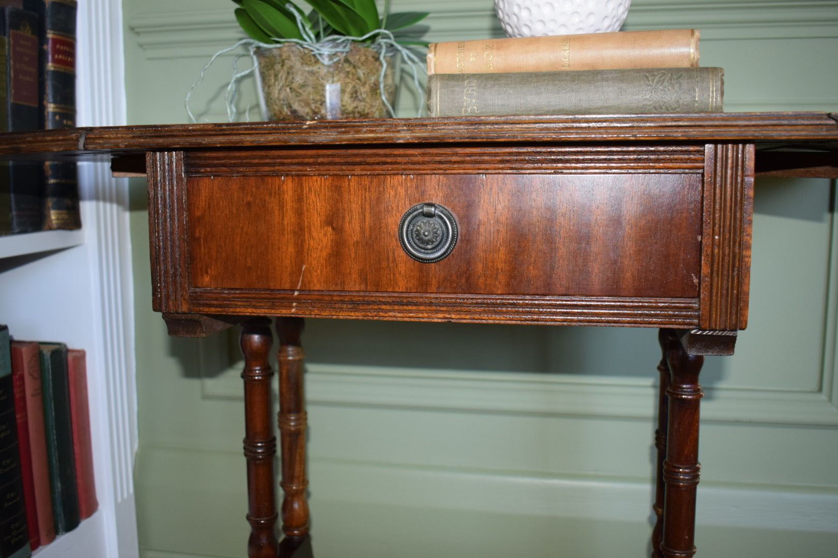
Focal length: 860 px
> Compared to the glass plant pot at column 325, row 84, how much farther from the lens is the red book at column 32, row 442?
approx. 16.7 centimetres
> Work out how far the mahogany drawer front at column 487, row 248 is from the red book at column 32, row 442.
approx. 52.4 centimetres
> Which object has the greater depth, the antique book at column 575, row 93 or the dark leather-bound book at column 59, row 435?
the dark leather-bound book
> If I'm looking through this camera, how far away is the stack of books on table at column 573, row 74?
approx. 60.3 centimetres
